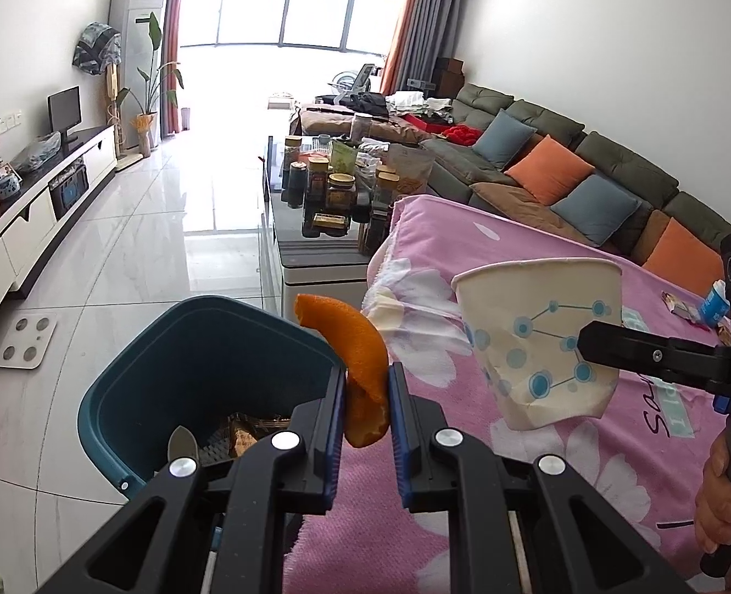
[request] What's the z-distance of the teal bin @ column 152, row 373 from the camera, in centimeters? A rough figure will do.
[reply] approx. 27 centimeters
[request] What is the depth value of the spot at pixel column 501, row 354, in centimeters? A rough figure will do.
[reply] approx. 15 centimeters
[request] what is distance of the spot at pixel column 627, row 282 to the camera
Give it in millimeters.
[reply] approx. 373 millimeters
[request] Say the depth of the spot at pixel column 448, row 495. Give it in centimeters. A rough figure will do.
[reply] approx. 6 centimeters
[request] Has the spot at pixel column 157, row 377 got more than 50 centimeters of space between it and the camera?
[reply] nope
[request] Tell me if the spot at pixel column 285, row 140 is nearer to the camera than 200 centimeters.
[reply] yep
